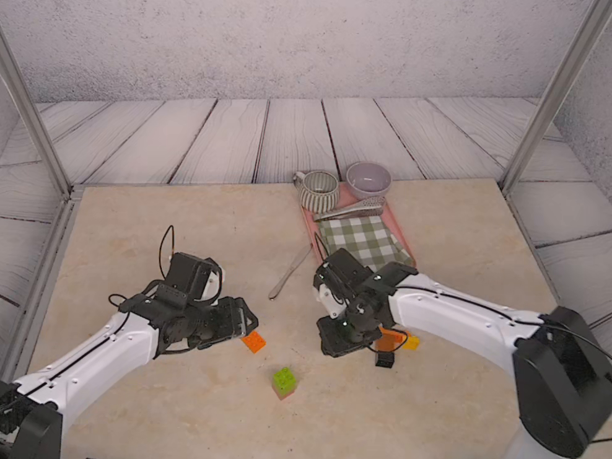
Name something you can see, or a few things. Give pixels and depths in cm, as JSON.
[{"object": "small lime green brick", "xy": [284, 381], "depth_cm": 84.5}, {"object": "ribbed grey cup", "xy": [319, 191], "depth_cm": 112.9}, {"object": "metal tongs", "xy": [362, 208], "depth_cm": 113.0}, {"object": "purple bowl", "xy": [366, 180], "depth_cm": 120.5}, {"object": "pink tray", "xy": [347, 202], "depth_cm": 118.6}]
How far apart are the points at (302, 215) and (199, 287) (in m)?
0.505
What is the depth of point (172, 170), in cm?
123.5
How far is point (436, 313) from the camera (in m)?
0.573
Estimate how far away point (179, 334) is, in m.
0.655
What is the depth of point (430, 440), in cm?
82.9
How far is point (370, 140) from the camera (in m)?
1.178
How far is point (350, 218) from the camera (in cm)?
114.2
